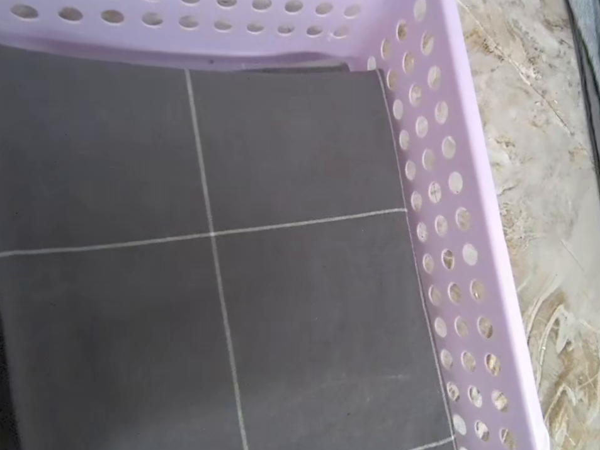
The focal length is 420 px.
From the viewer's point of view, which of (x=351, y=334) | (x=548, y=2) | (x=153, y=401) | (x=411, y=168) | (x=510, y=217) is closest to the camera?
(x=153, y=401)

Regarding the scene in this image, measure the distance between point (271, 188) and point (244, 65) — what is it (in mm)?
85

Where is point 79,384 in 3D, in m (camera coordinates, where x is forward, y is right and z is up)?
(0.143, -0.068, -0.048)

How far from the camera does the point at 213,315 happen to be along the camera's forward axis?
0.515ft

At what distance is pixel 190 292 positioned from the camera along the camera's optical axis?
6.16 inches

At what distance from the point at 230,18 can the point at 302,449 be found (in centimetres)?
17.1

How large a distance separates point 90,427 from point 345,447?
88 millimetres

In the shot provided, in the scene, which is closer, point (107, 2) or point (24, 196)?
point (24, 196)

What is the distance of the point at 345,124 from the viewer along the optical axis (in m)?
0.19

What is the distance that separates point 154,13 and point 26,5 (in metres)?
0.04

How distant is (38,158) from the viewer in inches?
5.96

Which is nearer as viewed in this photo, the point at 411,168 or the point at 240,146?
the point at 240,146

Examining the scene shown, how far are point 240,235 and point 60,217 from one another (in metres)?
0.06

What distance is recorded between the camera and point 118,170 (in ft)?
0.51

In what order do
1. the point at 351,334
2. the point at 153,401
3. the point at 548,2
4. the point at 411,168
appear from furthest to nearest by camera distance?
the point at 548,2 → the point at 411,168 → the point at 351,334 → the point at 153,401

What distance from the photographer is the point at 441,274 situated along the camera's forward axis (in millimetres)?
183

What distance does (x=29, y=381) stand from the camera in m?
0.14

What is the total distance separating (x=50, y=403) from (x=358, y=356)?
104 mm

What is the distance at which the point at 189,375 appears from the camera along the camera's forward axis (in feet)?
0.50

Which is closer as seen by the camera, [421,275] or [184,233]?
[184,233]

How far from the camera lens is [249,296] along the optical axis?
16.1 cm

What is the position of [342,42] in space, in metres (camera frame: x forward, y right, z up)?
(0.224, 0.024, 0.088)

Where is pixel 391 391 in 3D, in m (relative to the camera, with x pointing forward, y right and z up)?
(0.171, 0.039, -0.066)
